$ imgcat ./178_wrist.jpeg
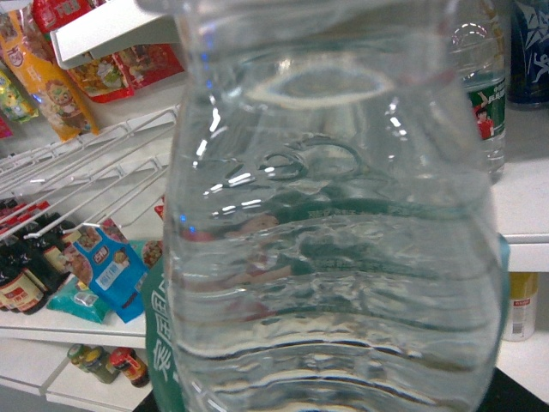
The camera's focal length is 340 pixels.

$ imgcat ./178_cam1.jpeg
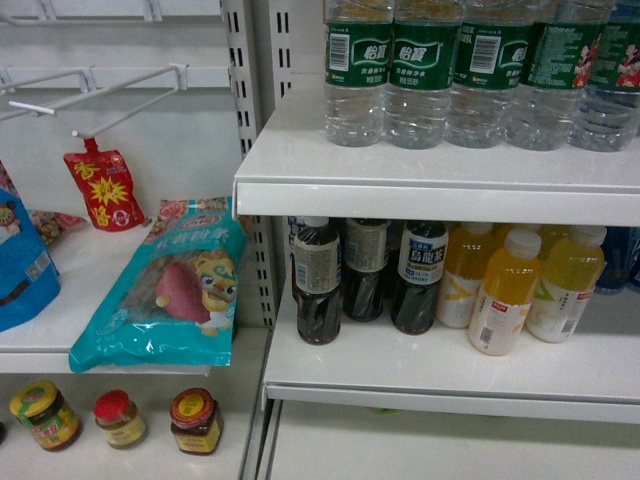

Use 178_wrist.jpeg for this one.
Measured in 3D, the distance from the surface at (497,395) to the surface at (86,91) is 89.3 cm.
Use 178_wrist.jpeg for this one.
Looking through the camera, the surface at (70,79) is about 75.6 cm away.
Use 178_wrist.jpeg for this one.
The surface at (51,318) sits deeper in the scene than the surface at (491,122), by 55.1 cm.
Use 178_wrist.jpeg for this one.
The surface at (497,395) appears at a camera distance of 7.4 cm.
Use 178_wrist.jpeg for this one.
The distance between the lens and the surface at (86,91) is 75.9 cm.
